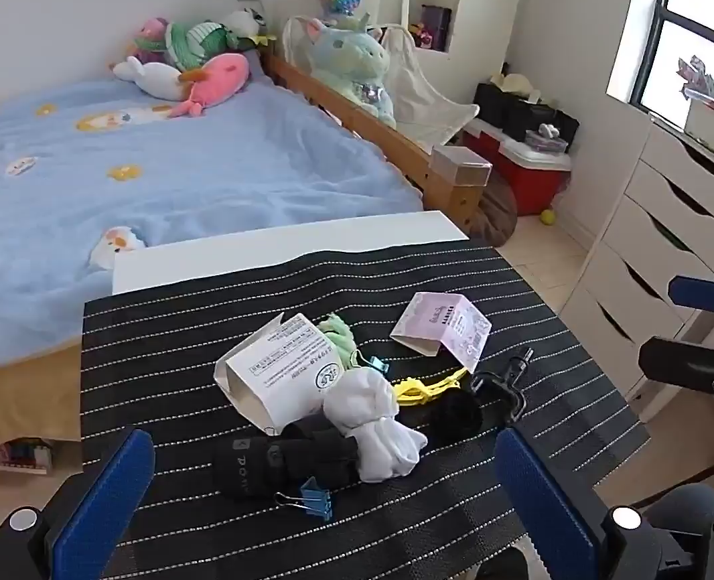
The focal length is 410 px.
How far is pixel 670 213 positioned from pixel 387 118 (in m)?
0.810

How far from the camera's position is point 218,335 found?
308 millimetres

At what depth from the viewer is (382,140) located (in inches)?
27.17

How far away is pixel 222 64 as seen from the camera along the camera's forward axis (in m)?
0.992

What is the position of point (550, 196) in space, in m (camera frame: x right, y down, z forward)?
(0.844, -0.413, 1.630)

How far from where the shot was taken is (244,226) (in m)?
0.501

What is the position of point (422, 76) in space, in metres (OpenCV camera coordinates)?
(0.258, -0.803, 1.390)

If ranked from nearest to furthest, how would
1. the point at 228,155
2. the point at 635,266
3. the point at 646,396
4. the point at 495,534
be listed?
the point at 495,534 → the point at 228,155 → the point at 635,266 → the point at 646,396

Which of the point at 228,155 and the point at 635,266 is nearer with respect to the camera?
the point at 228,155

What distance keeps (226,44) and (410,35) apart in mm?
657

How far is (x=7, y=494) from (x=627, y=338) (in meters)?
1.489

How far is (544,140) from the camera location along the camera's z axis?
1.425m

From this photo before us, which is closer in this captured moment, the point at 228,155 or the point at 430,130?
the point at 228,155

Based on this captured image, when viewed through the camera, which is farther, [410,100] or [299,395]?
[410,100]

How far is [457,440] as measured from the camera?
0.265m

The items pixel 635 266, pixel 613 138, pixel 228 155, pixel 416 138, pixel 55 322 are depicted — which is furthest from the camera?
pixel 613 138

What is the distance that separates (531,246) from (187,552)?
1.548 m

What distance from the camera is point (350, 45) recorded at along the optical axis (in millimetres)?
1037

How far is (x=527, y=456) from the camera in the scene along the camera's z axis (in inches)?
3.52

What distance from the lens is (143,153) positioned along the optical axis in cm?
72.7

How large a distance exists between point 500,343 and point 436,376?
7.9 cm

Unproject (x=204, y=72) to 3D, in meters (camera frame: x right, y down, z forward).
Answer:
(-0.400, -0.602, 0.960)

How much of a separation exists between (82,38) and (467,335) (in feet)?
4.896
